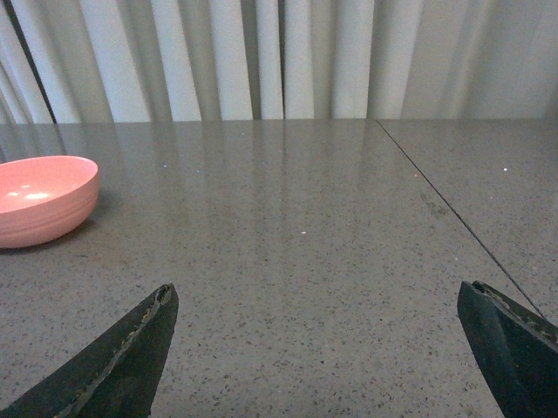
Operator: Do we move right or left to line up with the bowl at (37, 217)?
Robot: left
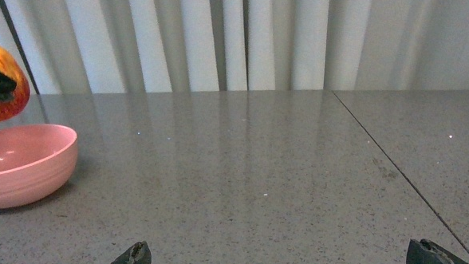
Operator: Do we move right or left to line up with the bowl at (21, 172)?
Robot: left
